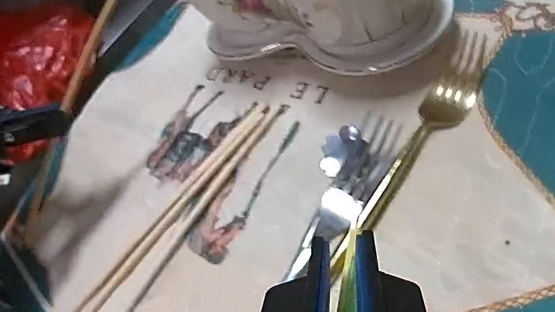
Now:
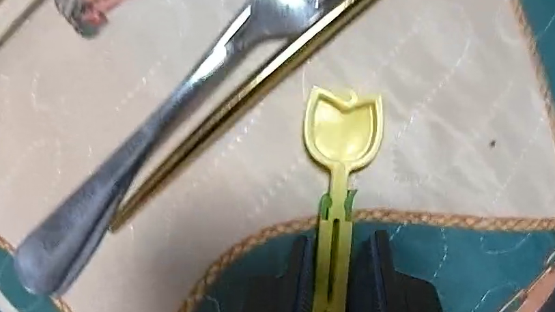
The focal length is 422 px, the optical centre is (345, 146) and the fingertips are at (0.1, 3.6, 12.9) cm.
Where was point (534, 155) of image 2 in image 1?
[546, 235]
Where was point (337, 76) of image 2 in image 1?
[388, 243]
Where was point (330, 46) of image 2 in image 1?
[378, 225]
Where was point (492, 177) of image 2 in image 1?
[516, 265]
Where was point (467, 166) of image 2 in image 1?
[494, 264]
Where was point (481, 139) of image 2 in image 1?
[497, 243]
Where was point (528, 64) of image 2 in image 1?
[519, 174]
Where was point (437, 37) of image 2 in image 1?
[446, 189]
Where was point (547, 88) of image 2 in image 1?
[541, 184]
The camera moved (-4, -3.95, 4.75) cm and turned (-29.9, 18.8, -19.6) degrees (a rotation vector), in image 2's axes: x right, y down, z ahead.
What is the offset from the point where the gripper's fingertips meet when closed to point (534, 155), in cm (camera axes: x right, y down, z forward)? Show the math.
In image 1: (546, 235)
Lens distortion: large, but it has little effect on this depth
With the camera's turn undone = (546, 235) rotated by (29.9, -18.8, 19.6) degrees = (393, 49)
Disparity in x = 393 - 534 = -141 px
Pixels from centre = 393 - 345 = 48 px
Depth = (focal length · move right - pixels from centre · move ahead) / disparity = (422 · (-4) - 48 · 4.75) / (-141) = (-1688 - 228) / (-141) = -1916 / (-141) = 13.6 cm
Right of the camera ≈ 6.6 cm
Down from the camera ≈ 0.3 cm
Offset = (right, down, depth) - fingertips = (6.6, 0.3, 13.6) - (0.1, 3.6, 12.9) = (6.5, -3.3, 0.7) cm
Would closing now pinch that exact spot? no
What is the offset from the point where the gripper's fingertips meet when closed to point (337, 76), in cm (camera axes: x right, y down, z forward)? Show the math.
In image 1: (388, 243)
Lens distortion: small
With the camera's turn undone = (388, 243) rotated by (29.9, -18.8, 19.6) degrees = (249, 3)
Disparity in x = 249 - 337 = -88 px
Pixels from centre = 249 - 345 = -96 px
Depth = (focal length · move right - pixels from centre · move ahead) / disparity = (422 · (-4) - (-96) · 4.75) / (-88) = (-1688 - (-456)) / (-88) = -1232 / (-88) = 14.0 cm
Right of the camera = (x - centre x) · depth / focal length = (337 - 345) · 14.0 / 422 = -0.3 cm
Down from the camera = (y - centre y) · depth / focal length = (76 - 146) · 14.0 / 422 = -2.3 cm
Offset = (right, down, depth) - fingertips = (-0.3, -2.3, 14.0) - (0.1, 3.6, 12.9) = (-0.4, -5.9, 1.1) cm
Would closing now pinch that exact spot? no
